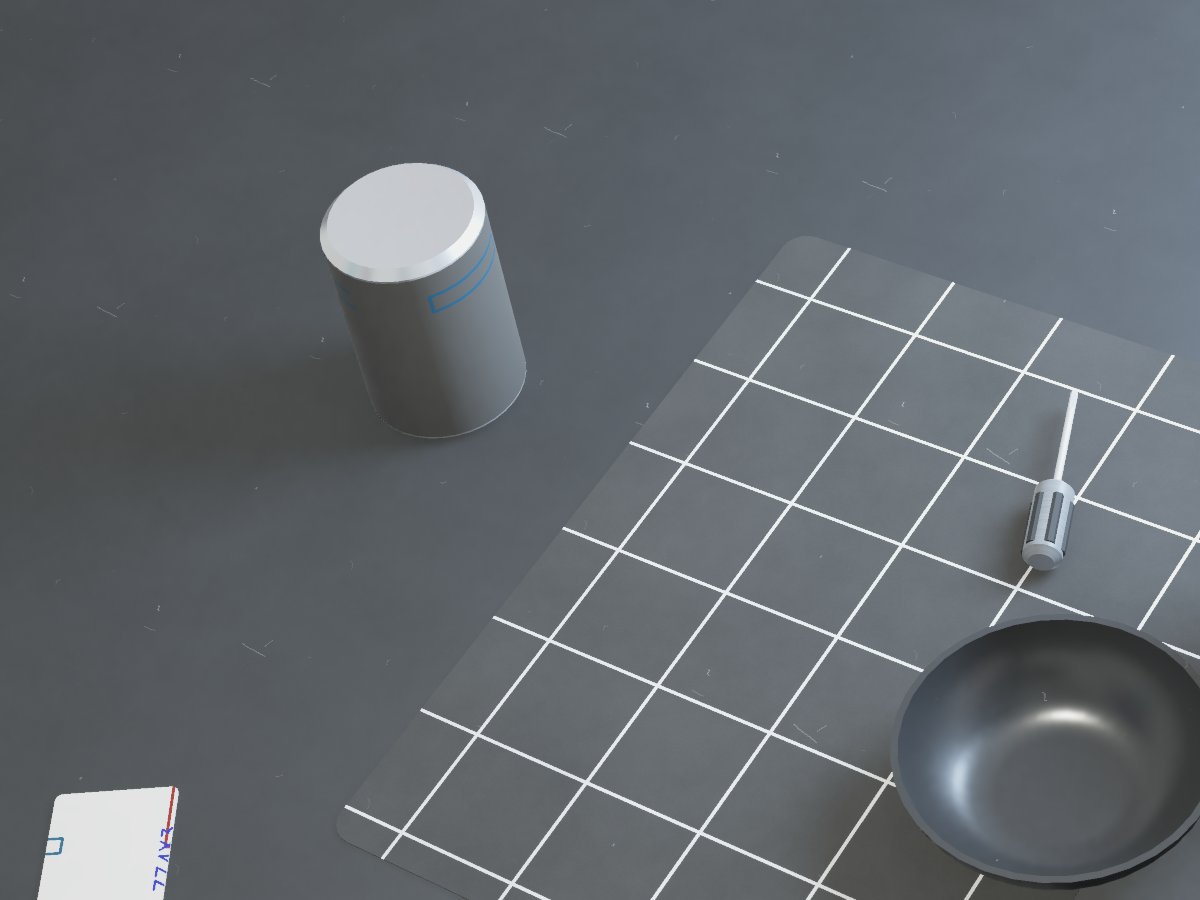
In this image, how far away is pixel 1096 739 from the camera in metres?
1.27

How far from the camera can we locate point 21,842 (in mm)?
1331

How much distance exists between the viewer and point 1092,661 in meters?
1.28

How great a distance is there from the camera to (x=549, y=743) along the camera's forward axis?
1320 mm

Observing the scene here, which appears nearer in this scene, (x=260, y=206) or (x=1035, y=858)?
(x=1035, y=858)

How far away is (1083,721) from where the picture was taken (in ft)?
4.19

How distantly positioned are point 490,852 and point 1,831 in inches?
8.42

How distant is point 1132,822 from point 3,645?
0.51 meters

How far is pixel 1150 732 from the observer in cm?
126.4

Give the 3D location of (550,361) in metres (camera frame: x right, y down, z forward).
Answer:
(-0.023, -0.041, 1.468)

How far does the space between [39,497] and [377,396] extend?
166 mm

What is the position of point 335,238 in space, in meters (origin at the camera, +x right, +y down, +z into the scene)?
(-0.116, -0.092, 1.384)

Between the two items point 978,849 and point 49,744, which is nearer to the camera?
point 978,849

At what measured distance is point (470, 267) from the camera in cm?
137.9

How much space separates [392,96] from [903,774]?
0.53 metres

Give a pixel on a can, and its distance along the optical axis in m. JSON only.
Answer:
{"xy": [424, 299], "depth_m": 1.375}

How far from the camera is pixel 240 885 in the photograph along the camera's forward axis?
4.258 feet

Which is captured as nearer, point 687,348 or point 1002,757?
point 1002,757
